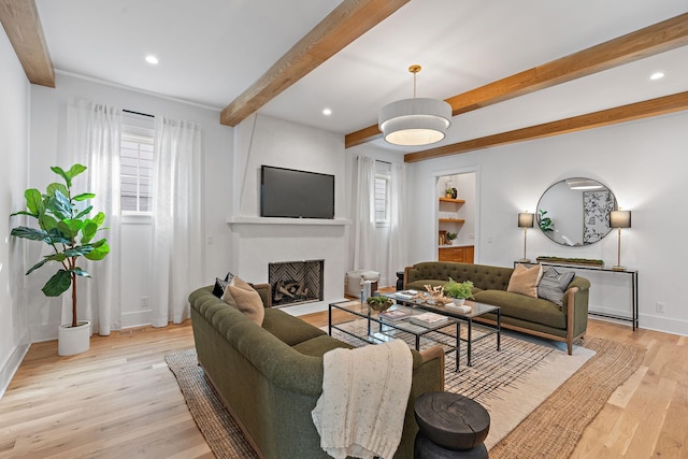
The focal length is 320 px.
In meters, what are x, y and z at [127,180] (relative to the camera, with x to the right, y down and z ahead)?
(-2.67, -0.61, 3.95)

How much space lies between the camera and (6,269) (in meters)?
2.69

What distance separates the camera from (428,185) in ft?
23.1

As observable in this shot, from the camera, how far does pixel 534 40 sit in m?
2.64

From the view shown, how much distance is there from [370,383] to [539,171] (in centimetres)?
531

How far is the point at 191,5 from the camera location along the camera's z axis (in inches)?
92.5

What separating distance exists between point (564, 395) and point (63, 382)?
4047 mm

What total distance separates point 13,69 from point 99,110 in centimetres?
92

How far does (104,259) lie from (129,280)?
423mm

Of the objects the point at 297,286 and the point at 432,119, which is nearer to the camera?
the point at 432,119

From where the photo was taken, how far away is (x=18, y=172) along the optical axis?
3012mm

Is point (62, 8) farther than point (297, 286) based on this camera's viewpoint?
No

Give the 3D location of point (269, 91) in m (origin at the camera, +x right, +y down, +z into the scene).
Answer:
(-0.78, -1.44, 3.36)

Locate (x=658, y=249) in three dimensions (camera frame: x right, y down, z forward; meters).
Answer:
(4.14, 0.27, 4.23)

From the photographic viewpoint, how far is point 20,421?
212 cm

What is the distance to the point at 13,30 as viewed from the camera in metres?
2.44

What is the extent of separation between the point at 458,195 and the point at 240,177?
5.81 meters

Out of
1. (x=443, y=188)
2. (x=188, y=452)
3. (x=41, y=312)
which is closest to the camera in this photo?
(x=188, y=452)

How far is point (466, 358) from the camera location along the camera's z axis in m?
3.18

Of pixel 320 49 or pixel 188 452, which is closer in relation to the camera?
pixel 188 452

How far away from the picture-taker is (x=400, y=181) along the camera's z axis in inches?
275

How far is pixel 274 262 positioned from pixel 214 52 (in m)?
2.81

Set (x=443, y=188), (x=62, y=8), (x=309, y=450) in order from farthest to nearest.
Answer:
(x=443, y=188)
(x=62, y=8)
(x=309, y=450)
